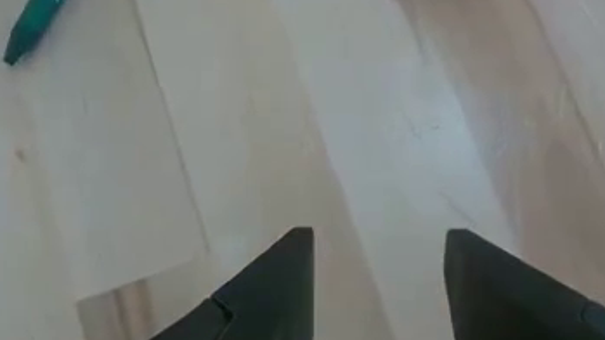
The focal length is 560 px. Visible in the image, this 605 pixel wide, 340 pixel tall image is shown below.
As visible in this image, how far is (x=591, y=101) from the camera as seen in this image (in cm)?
17.2

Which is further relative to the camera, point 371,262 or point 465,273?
point 371,262

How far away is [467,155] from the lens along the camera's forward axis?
172 millimetres

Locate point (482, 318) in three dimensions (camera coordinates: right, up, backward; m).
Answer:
(0.028, -0.023, -0.085)

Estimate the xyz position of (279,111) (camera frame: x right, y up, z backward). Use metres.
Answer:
(-0.007, 0.019, -0.180)

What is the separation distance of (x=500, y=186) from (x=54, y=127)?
0.14 metres

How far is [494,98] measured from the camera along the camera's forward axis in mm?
175

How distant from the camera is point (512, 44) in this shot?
0.581 feet

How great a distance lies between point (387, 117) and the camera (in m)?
0.18

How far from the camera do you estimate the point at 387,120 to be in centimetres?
17.6

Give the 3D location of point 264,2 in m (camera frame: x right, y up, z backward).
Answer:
(-0.013, 0.056, -0.187)

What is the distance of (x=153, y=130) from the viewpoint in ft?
0.60

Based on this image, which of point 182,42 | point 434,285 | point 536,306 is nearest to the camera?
point 536,306

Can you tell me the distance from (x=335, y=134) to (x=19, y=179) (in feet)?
0.33

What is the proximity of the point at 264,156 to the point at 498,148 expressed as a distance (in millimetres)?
73

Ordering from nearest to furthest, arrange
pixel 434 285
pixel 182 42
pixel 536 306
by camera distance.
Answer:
pixel 536 306 → pixel 434 285 → pixel 182 42

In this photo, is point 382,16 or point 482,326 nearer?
point 482,326

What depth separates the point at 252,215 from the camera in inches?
6.89

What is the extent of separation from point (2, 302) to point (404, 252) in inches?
4.87

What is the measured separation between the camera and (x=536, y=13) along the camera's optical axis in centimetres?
17.8

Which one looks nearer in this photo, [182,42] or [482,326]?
[482,326]

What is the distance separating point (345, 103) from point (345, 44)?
2.0 cm
